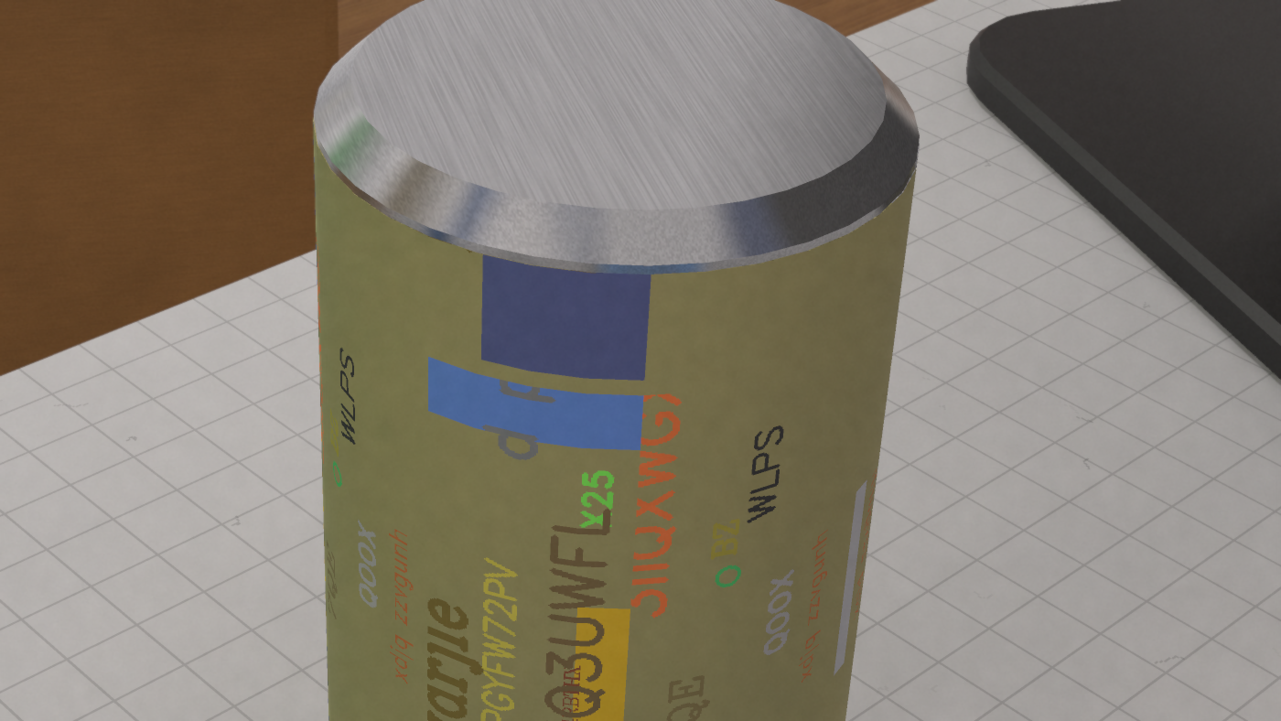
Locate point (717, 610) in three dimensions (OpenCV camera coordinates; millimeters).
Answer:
(8, 27, 260)

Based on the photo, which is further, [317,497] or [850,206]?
[317,497]

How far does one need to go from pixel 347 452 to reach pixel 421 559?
15 millimetres

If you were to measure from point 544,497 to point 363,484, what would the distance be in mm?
25

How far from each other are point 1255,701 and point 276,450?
0.17 m

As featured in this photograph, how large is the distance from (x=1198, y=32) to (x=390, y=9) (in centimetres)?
156.0

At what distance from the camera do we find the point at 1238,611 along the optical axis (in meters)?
0.38

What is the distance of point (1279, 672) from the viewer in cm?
37.1

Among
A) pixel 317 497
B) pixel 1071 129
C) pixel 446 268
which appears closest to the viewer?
pixel 446 268

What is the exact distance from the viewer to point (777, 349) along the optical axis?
0.800 ft

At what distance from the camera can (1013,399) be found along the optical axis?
0.43m

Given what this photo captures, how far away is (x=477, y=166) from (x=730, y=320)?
3.0cm

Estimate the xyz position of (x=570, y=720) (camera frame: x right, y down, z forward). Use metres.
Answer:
(-0.008, 0.040, 0.264)

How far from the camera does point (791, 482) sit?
0.838 feet

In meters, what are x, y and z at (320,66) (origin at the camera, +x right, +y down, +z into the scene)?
(-0.179, -0.164, 1.331)

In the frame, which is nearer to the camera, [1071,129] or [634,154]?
[634,154]

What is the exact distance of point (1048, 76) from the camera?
524 millimetres

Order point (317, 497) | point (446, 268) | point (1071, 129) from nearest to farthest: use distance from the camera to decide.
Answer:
1. point (446, 268)
2. point (317, 497)
3. point (1071, 129)

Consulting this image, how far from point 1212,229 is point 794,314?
9.74 inches

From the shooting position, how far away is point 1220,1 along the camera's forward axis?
56.3 cm

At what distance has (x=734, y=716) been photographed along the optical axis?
270 millimetres

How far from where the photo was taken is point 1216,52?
53.9 cm
